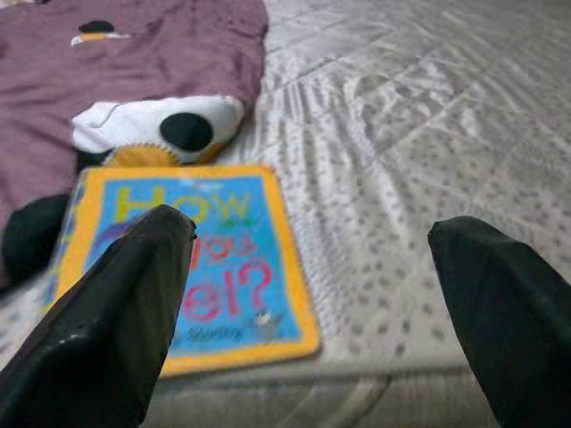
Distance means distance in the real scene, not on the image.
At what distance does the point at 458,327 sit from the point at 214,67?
0.42 metres

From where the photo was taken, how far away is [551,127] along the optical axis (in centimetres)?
41.8

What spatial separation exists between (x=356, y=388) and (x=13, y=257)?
247 millimetres

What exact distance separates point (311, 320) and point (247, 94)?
285mm

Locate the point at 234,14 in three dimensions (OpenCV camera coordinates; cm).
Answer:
(-10.0, -37.2, 67.4)

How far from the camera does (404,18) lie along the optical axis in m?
0.72

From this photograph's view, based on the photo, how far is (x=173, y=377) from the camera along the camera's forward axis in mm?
210

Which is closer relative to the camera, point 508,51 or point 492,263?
point 492,263

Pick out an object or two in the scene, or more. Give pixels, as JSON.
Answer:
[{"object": "book", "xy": [193, 267]}]

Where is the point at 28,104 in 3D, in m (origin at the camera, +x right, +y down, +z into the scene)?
(-0.288, -0.119, 0.397)

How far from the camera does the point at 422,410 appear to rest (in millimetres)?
221

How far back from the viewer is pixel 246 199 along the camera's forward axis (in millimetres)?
314

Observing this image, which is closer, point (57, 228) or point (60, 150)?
point (57, 228)

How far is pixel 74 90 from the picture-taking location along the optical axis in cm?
42.6

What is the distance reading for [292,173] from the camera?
0.36 meters

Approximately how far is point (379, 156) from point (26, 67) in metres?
0.49

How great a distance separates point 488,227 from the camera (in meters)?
0.08
